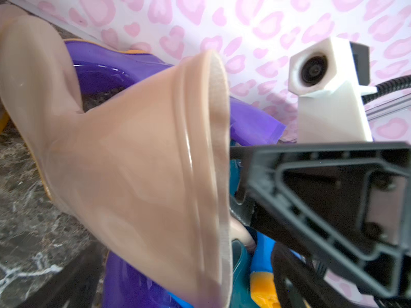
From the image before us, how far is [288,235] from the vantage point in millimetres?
123

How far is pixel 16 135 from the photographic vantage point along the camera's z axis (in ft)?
0.772

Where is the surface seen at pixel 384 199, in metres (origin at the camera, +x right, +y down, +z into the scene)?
(0.078, 0.019, 0.086)

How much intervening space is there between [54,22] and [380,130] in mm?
1045

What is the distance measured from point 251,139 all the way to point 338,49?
0.285 meters

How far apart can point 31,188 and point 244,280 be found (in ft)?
1.205

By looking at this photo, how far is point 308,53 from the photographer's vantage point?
14.2 centimetres

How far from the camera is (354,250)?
7.9 centimetres

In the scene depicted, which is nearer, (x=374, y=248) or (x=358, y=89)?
(x=374, y=248)

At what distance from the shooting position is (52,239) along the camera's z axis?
0.230m

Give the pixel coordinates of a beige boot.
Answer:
[131,173]

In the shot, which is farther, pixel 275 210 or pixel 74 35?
pixel 74 35

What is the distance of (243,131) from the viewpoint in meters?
0.412

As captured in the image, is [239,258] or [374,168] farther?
[239,258]

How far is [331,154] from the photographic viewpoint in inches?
3.29

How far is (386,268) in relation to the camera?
8.0 centimetres

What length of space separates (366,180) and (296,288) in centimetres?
5.6

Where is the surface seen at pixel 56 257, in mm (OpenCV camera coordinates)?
(-218, 142, 227)
